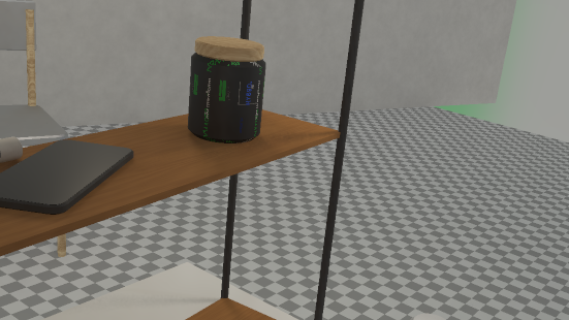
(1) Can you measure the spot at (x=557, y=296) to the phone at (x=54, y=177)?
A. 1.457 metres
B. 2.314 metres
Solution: B
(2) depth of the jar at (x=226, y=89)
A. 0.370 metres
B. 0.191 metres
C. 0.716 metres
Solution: C
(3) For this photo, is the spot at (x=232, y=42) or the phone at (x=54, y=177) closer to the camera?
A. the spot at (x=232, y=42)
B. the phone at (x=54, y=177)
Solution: B
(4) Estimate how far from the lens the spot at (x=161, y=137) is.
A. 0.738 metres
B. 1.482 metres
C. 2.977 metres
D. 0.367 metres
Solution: A
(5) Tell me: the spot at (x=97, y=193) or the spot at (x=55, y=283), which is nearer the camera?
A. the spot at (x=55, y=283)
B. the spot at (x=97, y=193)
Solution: B
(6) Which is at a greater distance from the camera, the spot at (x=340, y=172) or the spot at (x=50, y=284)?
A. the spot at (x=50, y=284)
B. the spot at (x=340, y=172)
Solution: A
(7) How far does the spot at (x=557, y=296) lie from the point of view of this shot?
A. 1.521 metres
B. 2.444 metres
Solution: B
